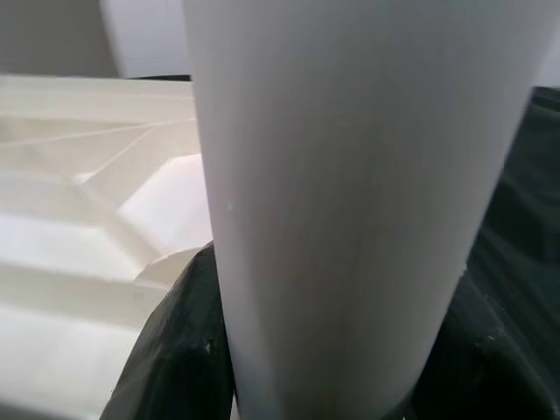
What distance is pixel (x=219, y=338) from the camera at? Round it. 2 inches
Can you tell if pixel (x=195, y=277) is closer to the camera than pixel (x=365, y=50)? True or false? False
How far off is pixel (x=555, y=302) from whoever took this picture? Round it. 8 inches
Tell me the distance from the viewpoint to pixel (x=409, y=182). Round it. 2 inches
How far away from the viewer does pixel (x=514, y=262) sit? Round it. 9 inches
